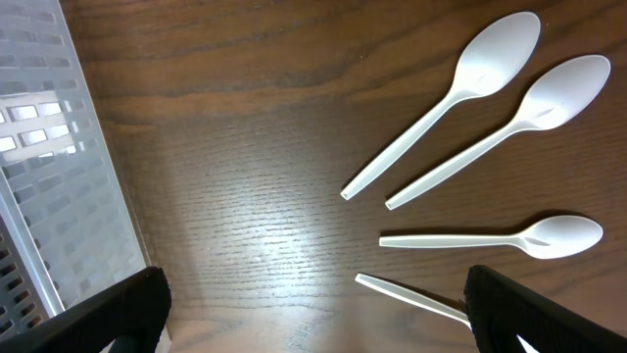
(1) Which way should the camera turn, right or left, for the pale utensil seen at <564, 234> to still be visible after whatever is at the centre of the current view has left the frame?
Solution: right
(2) Which is safer from a crop that removes the top part of the photo, the pale utensil seen at <564, 234> or the white spoon seen at <495, 55>?
Solution: the pale utensil
